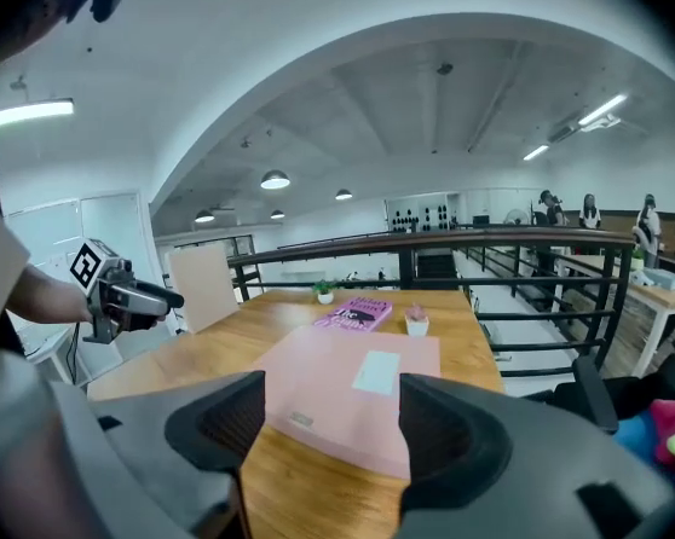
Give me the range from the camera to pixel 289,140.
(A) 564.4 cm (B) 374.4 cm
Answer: B
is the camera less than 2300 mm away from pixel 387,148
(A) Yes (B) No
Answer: B
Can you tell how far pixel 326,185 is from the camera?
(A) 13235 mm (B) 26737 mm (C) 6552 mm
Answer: C
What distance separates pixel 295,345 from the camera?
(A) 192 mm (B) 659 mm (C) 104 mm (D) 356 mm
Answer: D
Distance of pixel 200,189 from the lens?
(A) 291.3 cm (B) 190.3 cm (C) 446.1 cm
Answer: C
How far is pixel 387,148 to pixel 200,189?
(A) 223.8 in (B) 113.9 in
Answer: A
